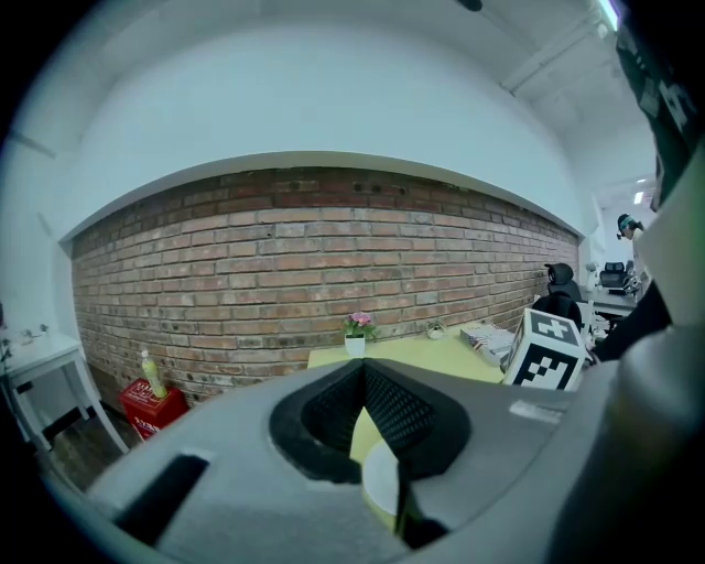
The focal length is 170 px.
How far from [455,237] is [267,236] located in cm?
80.7

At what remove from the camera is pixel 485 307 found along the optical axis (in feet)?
2.473

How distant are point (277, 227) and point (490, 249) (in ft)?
3.416

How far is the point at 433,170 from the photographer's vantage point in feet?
1.777

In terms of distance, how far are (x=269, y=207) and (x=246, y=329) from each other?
0.466 meters

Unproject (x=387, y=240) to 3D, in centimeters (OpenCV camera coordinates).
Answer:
(12.7, -15.5, 63.7)

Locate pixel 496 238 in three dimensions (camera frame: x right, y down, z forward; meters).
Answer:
(0.798, -0.236, 0.759)

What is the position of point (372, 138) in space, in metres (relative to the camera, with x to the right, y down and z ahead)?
(0.060, -0.479, 0.458)

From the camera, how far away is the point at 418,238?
2.173ft

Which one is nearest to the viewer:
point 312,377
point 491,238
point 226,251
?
point 312,377

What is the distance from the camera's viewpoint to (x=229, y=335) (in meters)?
0.533

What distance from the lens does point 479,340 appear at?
1.545 ft

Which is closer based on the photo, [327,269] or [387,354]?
[387,354]

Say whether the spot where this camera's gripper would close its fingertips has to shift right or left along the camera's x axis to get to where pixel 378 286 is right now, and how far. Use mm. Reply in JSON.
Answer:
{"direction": "right", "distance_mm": 82}

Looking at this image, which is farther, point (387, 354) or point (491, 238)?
point (491, 238)

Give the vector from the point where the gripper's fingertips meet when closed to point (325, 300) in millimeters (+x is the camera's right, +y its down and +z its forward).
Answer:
(-116, 21, 490)

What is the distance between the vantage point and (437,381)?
0.072m

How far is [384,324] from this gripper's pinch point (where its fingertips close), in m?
0.563

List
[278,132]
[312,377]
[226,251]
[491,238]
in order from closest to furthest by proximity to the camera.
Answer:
1. [312,377]
2. [278,132]
3. [226,251]
4. [491,238]

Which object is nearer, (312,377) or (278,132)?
(312,377)

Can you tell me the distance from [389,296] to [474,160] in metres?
0.719

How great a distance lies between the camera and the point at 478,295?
0.740m

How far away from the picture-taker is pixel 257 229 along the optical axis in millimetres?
545

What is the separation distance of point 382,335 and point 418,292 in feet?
0.757

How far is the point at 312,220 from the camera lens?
58.1cm

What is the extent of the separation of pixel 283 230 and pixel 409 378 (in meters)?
0.610

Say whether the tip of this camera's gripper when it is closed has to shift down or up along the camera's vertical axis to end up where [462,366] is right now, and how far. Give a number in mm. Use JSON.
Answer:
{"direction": "down", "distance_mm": 203}
